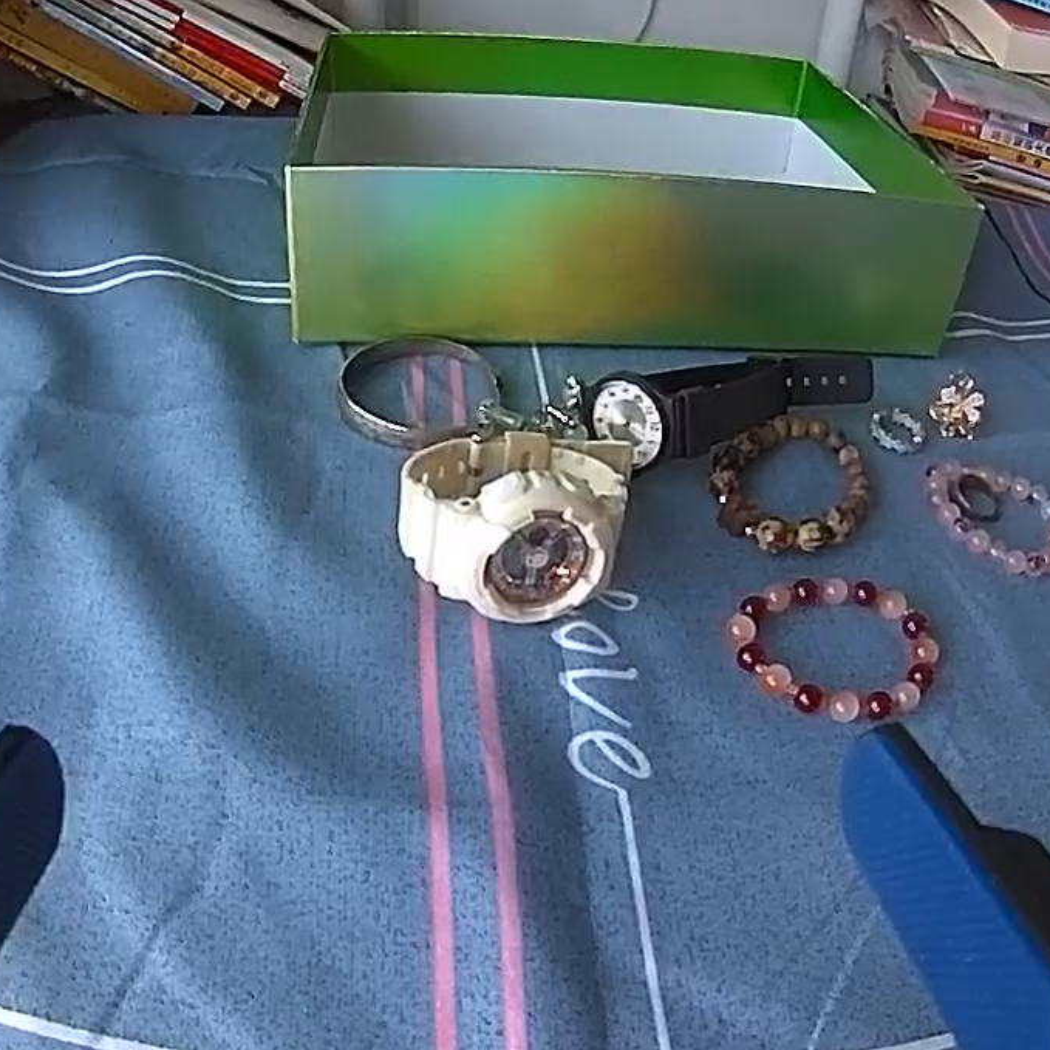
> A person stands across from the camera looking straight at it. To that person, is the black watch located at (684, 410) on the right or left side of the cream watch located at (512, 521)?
left
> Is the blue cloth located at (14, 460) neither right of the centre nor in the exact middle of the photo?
yes
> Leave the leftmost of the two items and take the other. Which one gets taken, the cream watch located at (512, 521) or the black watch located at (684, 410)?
the black watch
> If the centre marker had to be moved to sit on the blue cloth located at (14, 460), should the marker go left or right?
left
